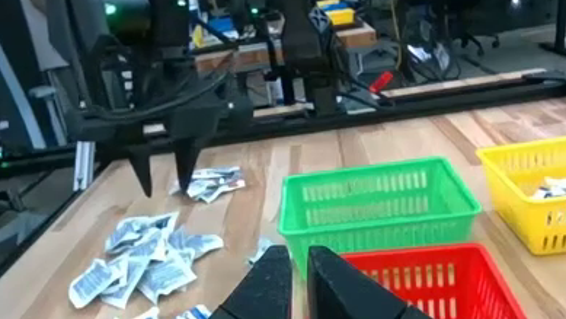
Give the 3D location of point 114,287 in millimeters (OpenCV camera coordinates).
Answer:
(-154, 116, 414)

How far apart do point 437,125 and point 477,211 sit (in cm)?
36.8

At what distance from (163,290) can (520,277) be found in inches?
11.28

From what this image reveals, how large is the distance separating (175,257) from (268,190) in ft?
0.549

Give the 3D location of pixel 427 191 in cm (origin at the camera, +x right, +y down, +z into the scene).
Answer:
(13.6, 3.1, 45.1)

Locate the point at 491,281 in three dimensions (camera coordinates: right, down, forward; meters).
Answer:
(0.124, 0.073, 0.281)

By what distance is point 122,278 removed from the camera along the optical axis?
416mm

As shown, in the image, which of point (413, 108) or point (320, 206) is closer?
point (320, 206)

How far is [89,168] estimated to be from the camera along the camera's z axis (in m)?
0.708

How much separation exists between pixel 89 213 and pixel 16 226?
215.5 centimetres

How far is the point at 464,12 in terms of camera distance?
412.7 cm

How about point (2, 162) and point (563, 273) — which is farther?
point (2, 162)

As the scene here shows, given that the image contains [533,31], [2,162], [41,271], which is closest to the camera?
[41,271]

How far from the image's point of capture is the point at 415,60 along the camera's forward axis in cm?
342.7

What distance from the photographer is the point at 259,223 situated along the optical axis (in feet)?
1.631

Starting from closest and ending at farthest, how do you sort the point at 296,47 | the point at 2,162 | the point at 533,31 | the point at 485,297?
the point at 485,297
the point at 296,47
the point at 2,162
the point at 533,31

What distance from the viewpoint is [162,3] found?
0.424 m

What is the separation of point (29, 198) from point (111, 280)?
2.347 m

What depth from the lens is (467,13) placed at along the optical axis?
423.3 centimetres

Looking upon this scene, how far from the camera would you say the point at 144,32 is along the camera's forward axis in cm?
41.7

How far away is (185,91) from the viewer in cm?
42.7

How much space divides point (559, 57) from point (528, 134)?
3722mm

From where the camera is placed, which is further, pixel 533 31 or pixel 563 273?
pixel 533 31
